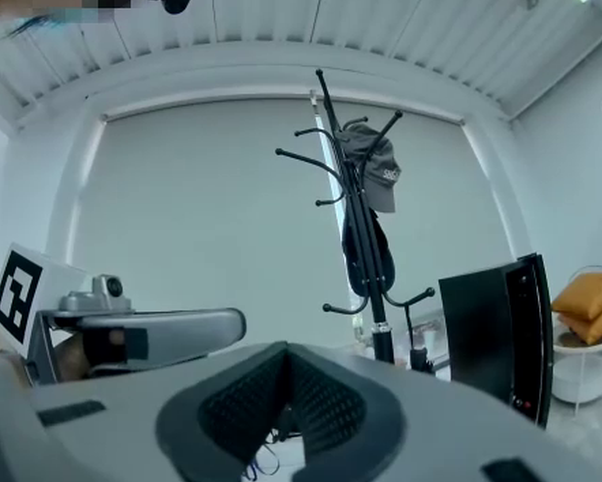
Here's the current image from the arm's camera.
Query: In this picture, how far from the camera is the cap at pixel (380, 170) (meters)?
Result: I'd estimate 0.540 m.
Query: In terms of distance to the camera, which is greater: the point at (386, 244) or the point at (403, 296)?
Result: It's the point at (403, 296).
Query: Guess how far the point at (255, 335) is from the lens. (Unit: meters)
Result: Maybe 0.991 m.
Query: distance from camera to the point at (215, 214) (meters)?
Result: That's 1.119 m.
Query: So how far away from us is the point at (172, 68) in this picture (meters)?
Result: The depth is 1.119 m.
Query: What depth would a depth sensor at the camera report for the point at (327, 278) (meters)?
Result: 1.133 m.
